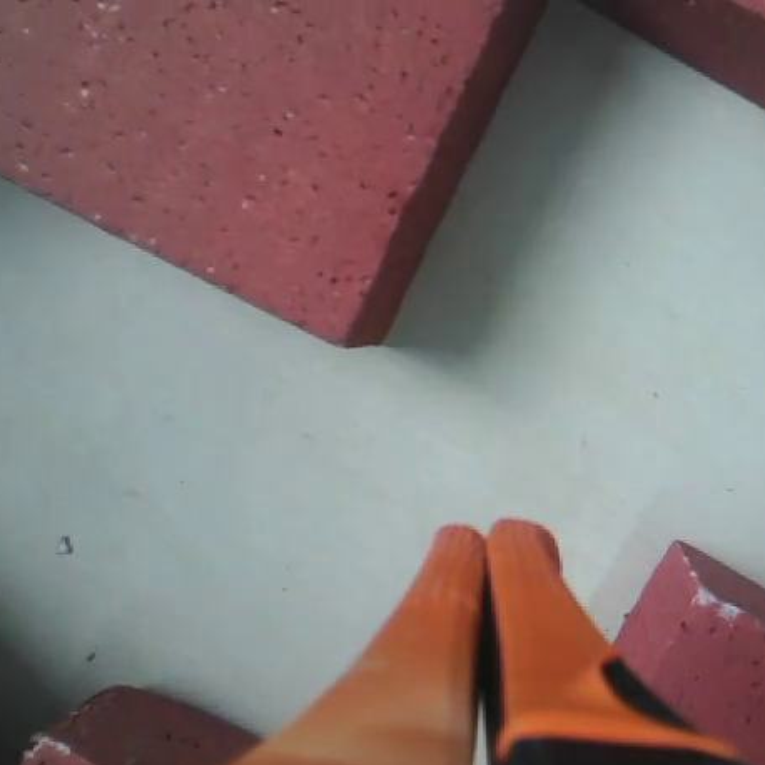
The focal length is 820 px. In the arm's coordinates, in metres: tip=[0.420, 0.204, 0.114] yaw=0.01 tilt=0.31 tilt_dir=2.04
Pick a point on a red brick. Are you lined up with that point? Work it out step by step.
Red brick: at (131, 744)
Spot straight below the gripper: (544, 436)
Offset right in the image ≈ -0.110 m
Offset up in the image ≈ -0.083 m
Image right, in the arm's axes = (cos(yaw), sin(yaw)) = (cos(0.01), sin(0.01)) = (1.000, 0.010)
Image up, in the arm's axes = (-sin(yaw), cos(yaw)) = (-0.010, 1.000)
Move = offset right · image right + offset up · image up = -0.110 · (1.000, 0.010) + (-0.083) · (-0.010, 1.000) = (-0.109, -0.084) m
New position = tip + move = (0.420, 0.204) + (-0.109, -0.084) = (0.311, 0.120) m
Length of the move = √((-0.109)² + (-0.084)²) = 0.138 m
Lined up (within 0.02 m)? 0.138 ≥ 0.02, so no
